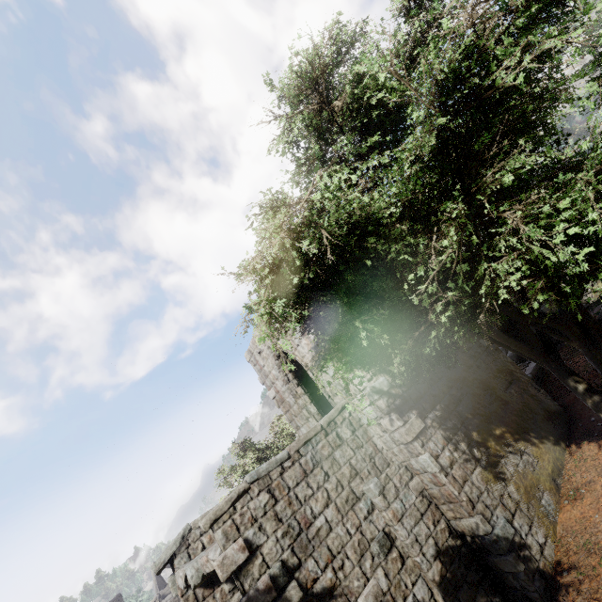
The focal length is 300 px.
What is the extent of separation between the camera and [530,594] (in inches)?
263

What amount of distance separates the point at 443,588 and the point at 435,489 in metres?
1.93

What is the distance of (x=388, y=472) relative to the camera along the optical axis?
26.3 feet

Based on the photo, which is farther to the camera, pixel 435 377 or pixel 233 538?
pixel 435 377

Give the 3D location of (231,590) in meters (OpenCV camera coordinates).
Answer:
(-1.90, 7.97, 8.29)

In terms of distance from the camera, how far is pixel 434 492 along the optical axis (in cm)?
788

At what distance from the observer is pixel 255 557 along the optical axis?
6.43 meters

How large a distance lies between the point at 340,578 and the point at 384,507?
1765 mm

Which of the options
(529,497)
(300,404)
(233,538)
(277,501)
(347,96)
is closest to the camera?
(347,96)

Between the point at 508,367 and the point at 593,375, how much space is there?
9.75 ft

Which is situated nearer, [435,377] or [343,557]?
[343,557]

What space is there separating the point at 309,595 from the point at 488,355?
904cm

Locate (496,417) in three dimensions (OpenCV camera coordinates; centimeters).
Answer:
(595, 354, 918)

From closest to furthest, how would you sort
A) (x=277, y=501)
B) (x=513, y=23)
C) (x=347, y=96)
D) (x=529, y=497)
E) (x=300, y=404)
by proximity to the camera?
(x=513, y=23)
(x=347, y=96)
(x=277, y=501)
(x=529, y=497)
(x=300, y=404)

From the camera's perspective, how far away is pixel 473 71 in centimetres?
336

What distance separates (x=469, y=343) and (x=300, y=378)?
23.8 feet

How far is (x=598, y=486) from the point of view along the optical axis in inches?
299

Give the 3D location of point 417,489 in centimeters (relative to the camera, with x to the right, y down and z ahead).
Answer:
(307, 499, 796)

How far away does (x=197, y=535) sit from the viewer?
8781mm

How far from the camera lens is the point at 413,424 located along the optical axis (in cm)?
805

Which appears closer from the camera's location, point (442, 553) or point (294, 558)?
point (294, 558)

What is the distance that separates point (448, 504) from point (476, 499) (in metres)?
0.68

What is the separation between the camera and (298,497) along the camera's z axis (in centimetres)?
737
